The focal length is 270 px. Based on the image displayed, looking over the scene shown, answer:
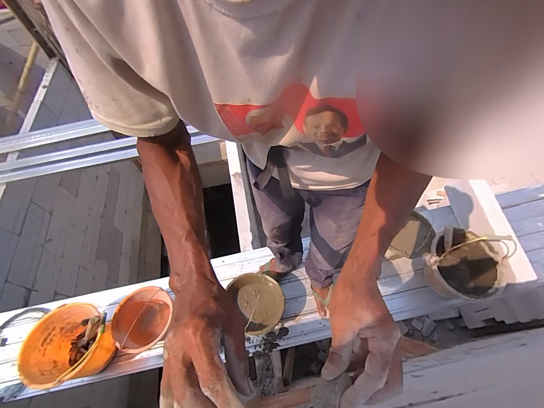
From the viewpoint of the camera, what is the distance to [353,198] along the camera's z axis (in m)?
0.592

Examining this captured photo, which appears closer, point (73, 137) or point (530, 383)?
point (530, 383)

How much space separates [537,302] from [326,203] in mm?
2169

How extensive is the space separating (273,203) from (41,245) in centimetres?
208.1

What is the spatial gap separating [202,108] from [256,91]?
0.234 feet

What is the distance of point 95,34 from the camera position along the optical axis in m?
0.225

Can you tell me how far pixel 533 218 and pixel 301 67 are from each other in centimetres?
175.8

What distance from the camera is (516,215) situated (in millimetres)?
1440

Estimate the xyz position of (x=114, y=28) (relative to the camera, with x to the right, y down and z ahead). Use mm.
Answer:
(-131, -146, 222)

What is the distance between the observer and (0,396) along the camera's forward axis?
44.62 inches

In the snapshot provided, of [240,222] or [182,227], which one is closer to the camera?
[182,227]

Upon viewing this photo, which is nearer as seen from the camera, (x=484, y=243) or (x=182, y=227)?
(x=182, y=227)

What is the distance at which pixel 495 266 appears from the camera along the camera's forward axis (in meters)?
1.055

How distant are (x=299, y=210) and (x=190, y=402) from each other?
696 mm

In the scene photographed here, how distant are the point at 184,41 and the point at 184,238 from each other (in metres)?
0.226

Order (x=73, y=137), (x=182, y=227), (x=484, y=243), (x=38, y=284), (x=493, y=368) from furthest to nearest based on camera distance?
(x=73, y=137) > (x=38, y=284) > (x=493, y=368) > (x=484, y=243) > (x=182, y=227)

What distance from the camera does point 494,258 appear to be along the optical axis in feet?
3.514

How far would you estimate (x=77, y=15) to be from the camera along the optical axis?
0.214m

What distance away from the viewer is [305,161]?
47.7cm

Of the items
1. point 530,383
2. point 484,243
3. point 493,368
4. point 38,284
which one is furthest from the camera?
point 38,284

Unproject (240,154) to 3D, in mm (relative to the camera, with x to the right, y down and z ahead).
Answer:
(-202, -313, 1693)

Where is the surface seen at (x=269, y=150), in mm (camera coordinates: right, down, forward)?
(-5, -102, 510)

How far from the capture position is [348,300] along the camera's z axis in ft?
1.079
